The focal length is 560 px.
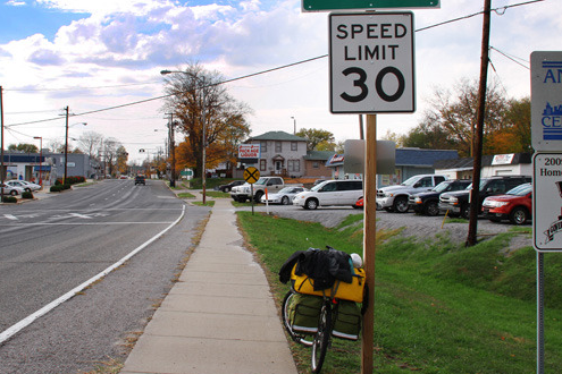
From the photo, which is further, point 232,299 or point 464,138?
point 464,138

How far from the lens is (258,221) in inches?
972

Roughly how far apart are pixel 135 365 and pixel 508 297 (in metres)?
10.6

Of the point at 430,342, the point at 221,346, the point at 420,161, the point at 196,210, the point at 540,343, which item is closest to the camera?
the point at 540,343

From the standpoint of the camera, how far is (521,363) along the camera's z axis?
7.36 metres

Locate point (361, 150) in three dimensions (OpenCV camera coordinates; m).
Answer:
(0.69, -0.32, 4.88)

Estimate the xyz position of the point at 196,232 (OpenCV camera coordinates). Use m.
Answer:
(-2.92, 1.58, 19.34)

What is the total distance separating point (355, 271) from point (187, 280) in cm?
524

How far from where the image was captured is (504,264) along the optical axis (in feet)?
48.4

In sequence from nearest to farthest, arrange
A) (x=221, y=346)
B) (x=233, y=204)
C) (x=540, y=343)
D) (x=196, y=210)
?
1. (x=540, y=343)
2. (x=221, y=346)
3. (x=196, y=210)
4. (x=233, y=204)

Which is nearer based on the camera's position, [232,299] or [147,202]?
[232,299]

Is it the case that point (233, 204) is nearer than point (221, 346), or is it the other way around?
point (221, 346)

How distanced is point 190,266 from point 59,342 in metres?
5.55

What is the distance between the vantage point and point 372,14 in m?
4.71

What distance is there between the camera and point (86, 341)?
221 inches

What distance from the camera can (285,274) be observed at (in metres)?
5.05

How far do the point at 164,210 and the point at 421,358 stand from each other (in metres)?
30.8

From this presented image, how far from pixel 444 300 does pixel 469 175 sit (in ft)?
116

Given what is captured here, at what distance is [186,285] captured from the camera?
9.03 m

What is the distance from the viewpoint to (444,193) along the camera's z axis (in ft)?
78.6

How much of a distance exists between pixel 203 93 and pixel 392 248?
52363 millimetres

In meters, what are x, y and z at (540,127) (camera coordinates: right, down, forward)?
(2.06, -0.48, 4.55)

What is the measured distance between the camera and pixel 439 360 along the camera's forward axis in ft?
21.7
